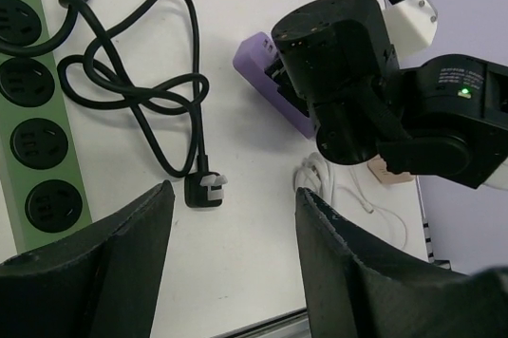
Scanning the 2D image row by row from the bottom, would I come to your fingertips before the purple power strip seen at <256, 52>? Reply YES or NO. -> YES
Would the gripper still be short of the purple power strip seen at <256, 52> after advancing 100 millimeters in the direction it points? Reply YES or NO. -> YES
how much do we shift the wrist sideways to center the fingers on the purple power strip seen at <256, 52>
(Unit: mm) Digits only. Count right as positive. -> 12
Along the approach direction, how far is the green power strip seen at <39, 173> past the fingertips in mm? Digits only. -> 66
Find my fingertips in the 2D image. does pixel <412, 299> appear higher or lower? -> lower
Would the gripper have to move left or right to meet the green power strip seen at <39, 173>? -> left
